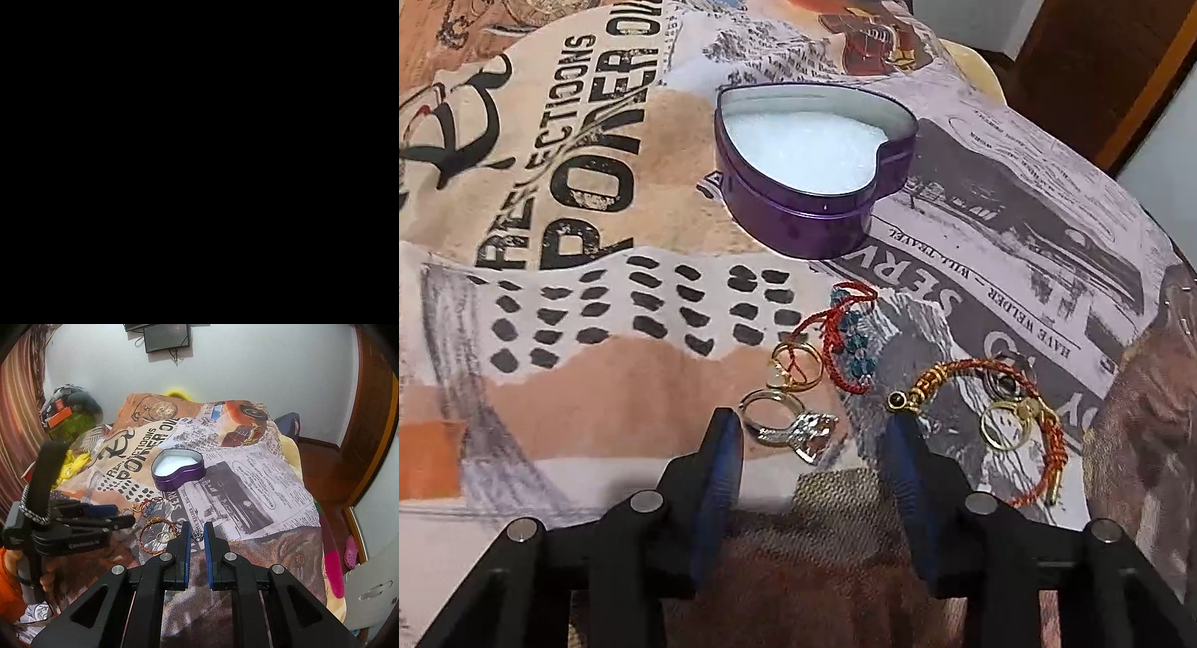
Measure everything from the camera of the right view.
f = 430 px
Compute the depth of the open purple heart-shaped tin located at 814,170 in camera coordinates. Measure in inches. approximately 6.8 in
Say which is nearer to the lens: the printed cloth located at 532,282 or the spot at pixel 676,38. the printed cloth located at 532,282
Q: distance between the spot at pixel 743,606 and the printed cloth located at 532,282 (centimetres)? approximately 13.2 cm
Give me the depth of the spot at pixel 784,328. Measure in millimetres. approximately 157 mm
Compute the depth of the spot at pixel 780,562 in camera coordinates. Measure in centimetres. approximately 10.2 cm
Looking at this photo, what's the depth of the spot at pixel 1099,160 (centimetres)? approximately 95.9 cm
